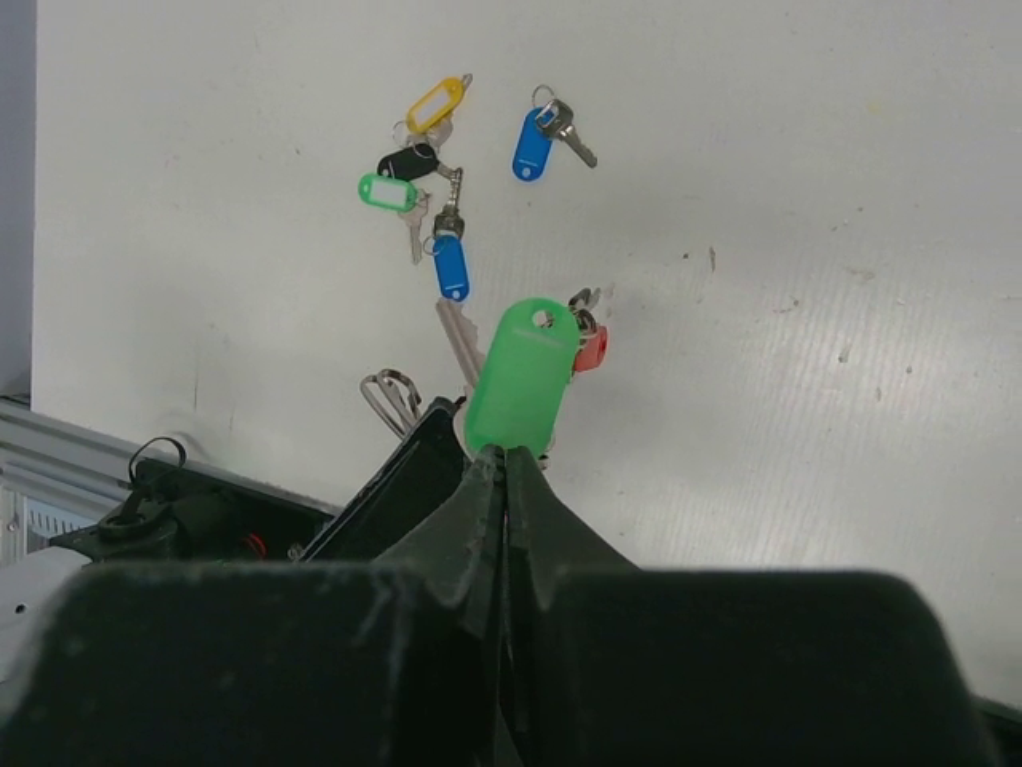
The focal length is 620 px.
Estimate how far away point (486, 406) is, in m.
0.168
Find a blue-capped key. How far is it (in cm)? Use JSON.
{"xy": [452, 272], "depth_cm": 44.5}
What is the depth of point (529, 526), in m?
0.095
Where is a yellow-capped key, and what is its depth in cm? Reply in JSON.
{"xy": [444, 96], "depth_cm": 43.2}
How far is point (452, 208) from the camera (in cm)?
44.0
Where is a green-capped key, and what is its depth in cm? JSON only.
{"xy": [385, 192], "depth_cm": 45.4}
